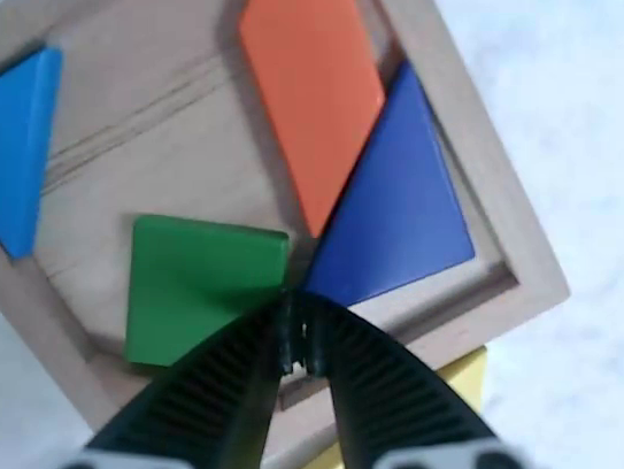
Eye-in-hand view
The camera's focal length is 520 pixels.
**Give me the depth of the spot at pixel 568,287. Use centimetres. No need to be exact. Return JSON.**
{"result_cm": 13}

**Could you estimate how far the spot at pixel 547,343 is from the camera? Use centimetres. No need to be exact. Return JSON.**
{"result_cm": 13}

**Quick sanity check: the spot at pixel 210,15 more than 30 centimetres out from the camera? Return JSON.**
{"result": false}

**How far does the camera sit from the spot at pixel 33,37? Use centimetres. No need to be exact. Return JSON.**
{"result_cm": 11}

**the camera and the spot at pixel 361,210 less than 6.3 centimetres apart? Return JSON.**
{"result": false}

